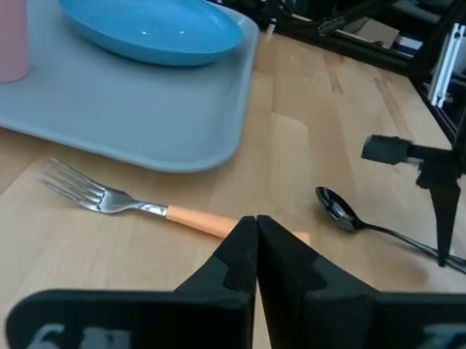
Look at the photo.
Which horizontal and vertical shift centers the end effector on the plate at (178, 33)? left by 7.8 cm; up by 9.8 cm
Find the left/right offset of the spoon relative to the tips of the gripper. right by 9.0 cm
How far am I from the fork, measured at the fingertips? approx. 15.5 cm
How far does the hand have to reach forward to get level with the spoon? approx. 15.4 cm
